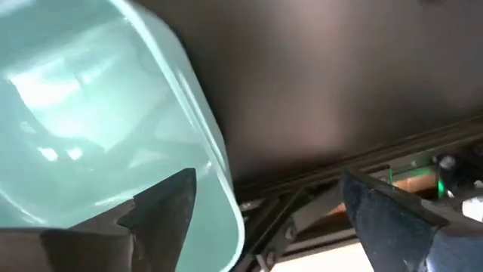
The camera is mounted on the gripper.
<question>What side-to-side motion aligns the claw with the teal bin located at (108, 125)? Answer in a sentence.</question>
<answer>The side-to-side move that centers the gripper on the teal bin is 0.11 meters left.</answer>
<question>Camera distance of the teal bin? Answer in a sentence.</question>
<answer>The scene depth at the teal bin is 0.17 meters.</answer>
